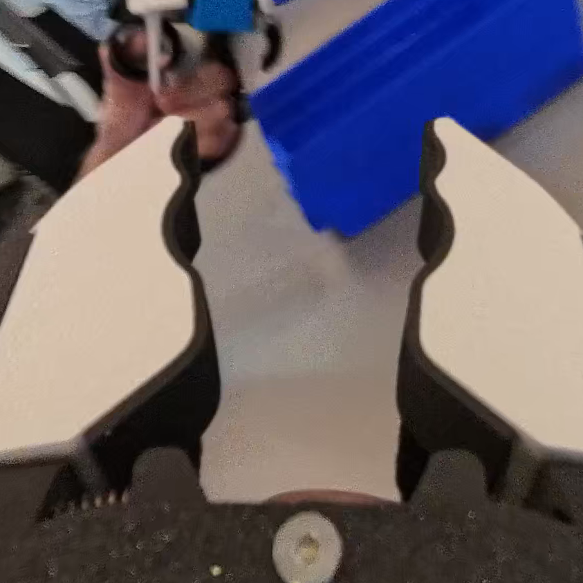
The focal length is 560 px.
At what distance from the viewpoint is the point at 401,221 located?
18.34 inches

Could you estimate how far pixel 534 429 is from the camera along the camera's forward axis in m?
0.067

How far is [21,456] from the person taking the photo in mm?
67

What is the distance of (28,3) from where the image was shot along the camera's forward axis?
4.417 meters

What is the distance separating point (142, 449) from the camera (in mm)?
74

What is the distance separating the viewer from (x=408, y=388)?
79 millimetres

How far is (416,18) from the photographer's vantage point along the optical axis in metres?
0.567

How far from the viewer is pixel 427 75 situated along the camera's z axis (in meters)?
0.402

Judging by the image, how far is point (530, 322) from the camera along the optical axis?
77mm
